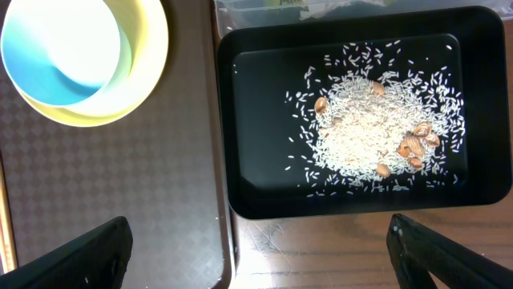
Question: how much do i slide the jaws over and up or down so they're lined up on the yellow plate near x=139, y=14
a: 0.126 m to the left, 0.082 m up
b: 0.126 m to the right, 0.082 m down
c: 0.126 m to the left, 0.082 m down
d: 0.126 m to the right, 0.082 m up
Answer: a

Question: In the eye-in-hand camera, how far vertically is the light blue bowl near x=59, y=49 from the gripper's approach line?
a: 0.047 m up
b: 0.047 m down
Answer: a

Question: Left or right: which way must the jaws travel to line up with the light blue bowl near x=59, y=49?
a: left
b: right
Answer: a

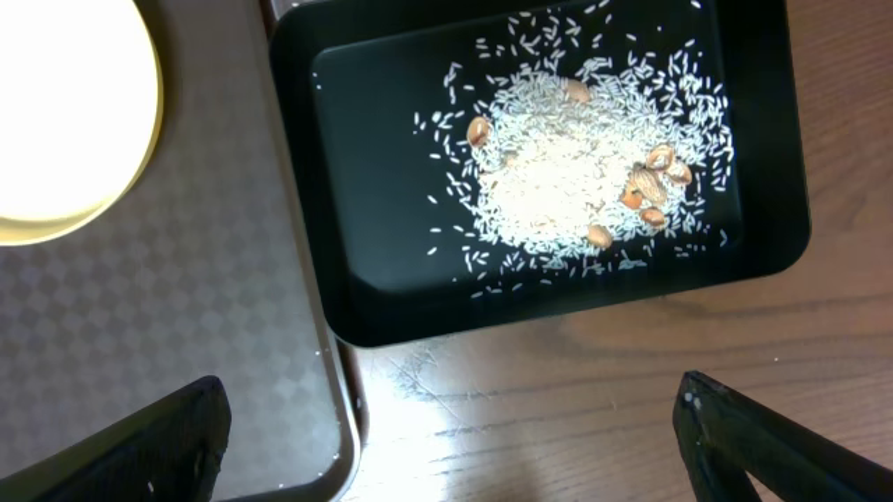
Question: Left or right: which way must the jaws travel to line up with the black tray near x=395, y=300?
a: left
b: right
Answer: a

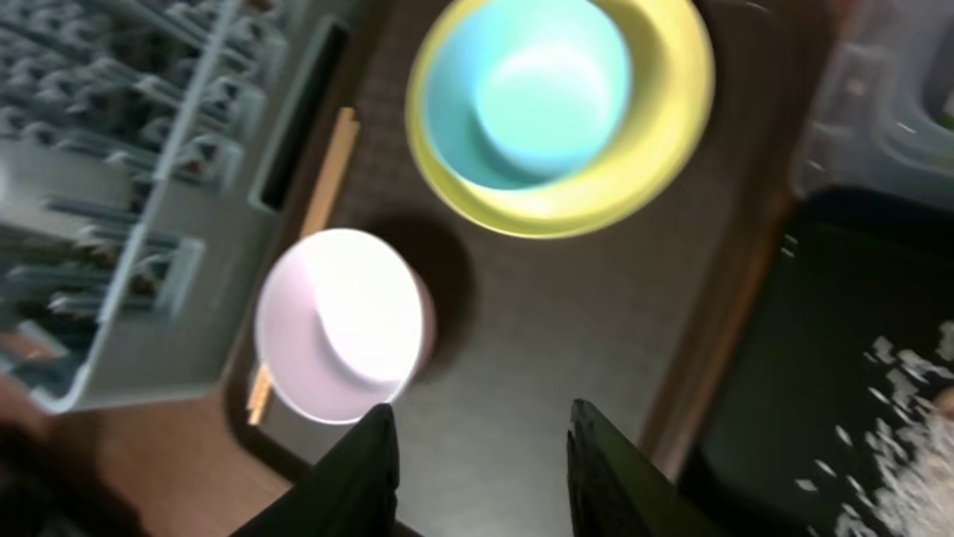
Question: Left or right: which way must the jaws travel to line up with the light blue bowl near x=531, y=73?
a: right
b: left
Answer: a

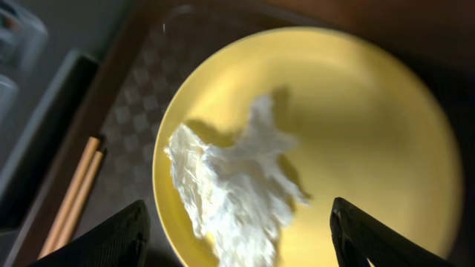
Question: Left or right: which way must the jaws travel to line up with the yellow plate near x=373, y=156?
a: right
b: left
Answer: a

